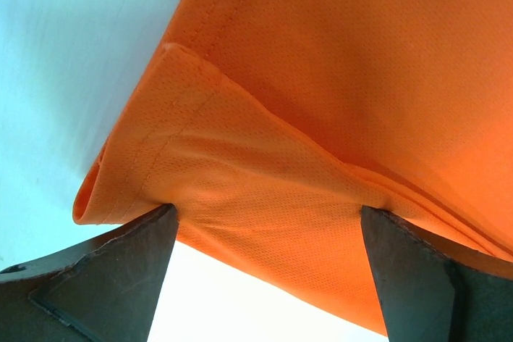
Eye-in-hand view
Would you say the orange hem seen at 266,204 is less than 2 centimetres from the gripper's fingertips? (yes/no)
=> yes
